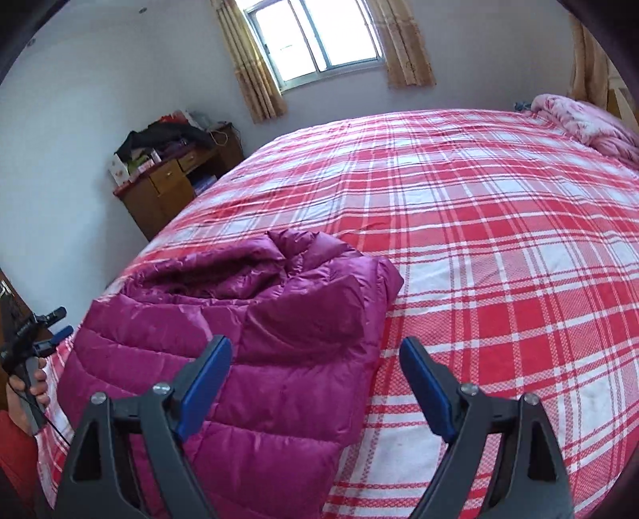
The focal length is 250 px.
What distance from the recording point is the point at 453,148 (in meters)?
0.437

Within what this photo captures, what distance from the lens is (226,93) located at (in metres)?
1.764

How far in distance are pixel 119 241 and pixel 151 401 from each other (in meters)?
2.184

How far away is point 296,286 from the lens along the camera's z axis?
0.214m

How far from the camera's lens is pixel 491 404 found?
0.058 meters

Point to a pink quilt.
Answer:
(583, 120)

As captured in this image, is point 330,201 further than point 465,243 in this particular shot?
Yes

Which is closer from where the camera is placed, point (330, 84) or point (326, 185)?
point (326, 185)

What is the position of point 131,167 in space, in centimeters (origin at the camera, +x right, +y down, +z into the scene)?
(-142.2, -82.8, 140.0)

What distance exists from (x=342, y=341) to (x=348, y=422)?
58 mm

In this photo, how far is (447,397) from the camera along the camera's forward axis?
0.220ft

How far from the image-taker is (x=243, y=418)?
145mm

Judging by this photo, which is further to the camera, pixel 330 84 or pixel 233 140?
pixel 233 140

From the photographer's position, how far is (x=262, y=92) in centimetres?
162.6

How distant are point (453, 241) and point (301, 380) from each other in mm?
216

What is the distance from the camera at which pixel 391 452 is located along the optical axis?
0.120 meters

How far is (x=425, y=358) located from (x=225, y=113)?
2589 millimetres

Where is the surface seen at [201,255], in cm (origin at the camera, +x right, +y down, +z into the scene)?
(-14.5, -2.2, 29.7)
